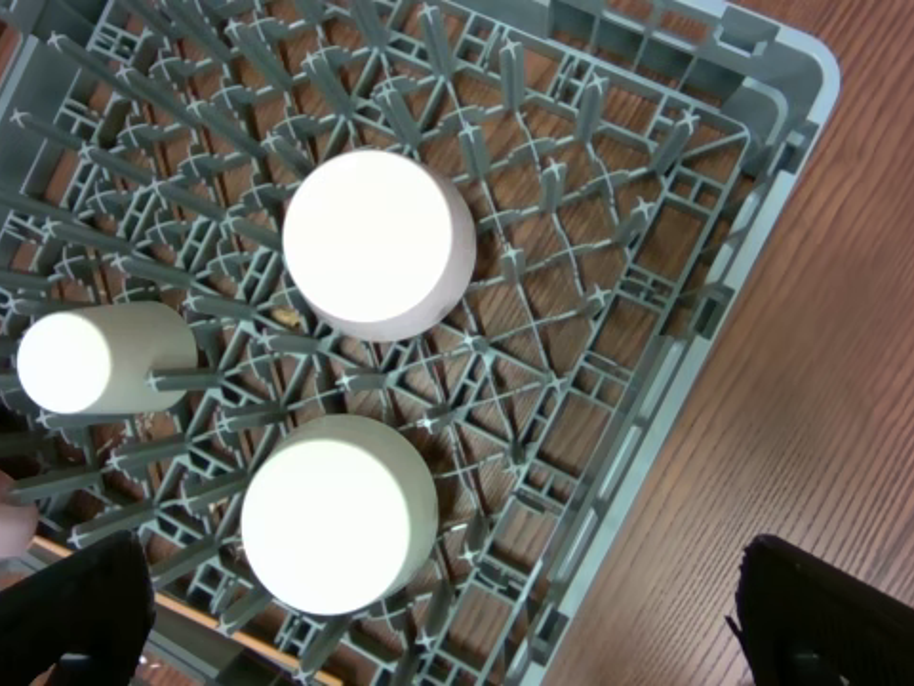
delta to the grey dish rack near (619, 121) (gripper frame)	118 mm to the right, 33 mm up and 372 mm forward
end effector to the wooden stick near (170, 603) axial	231 mm
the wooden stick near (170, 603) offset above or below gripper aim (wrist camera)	263 mm down
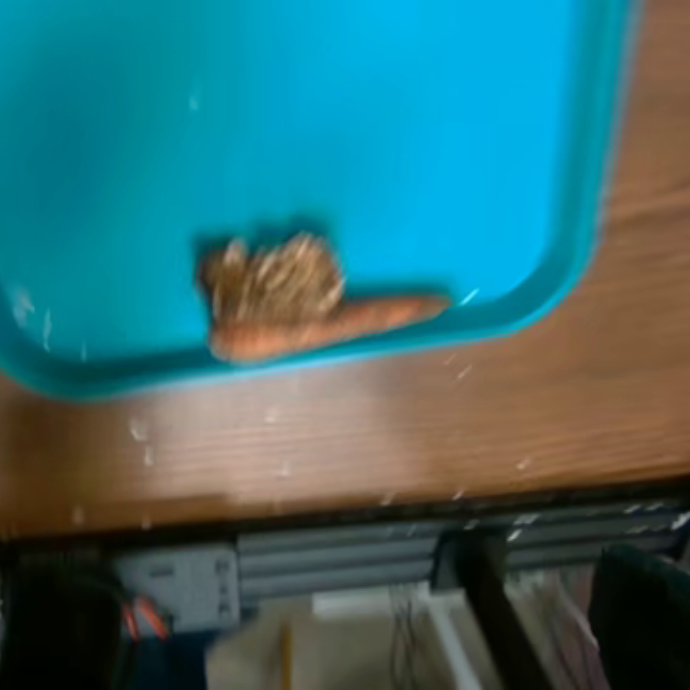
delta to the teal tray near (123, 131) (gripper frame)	75 mm to the left, 38 mm up and 212 mm forward
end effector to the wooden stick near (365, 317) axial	217 mm
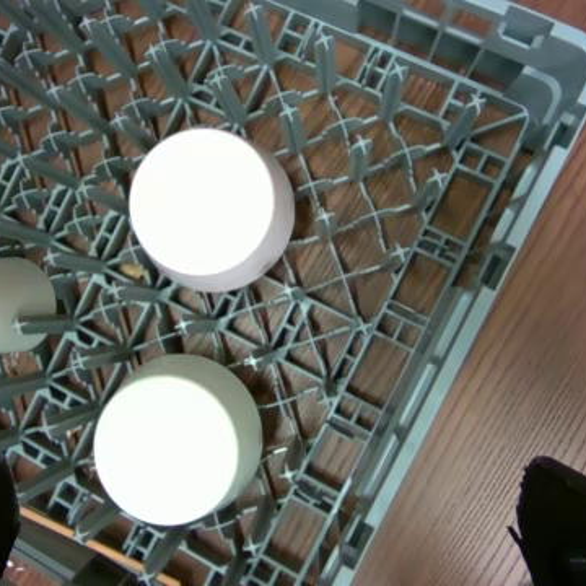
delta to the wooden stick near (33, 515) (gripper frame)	187 mm to the left, 265 mm down and 233 mm forward
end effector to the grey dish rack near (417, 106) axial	370 mm
